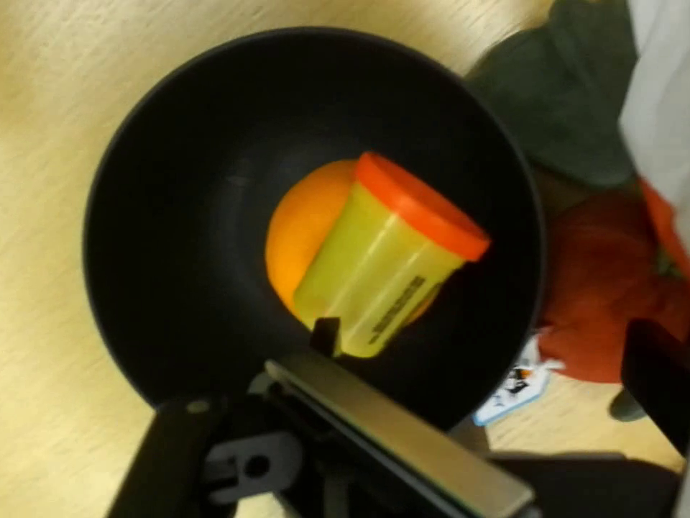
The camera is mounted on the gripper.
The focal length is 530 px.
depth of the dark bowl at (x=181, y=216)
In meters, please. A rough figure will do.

0.23m

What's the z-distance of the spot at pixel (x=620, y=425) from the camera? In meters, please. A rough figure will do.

0.29m

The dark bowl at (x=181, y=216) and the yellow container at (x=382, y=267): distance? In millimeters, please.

104mm

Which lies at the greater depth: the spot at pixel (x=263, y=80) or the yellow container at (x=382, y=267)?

the spot at pixel (x=263, y=80)

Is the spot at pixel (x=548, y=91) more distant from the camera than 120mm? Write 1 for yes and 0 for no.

1

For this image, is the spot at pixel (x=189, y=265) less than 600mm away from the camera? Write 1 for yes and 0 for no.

1

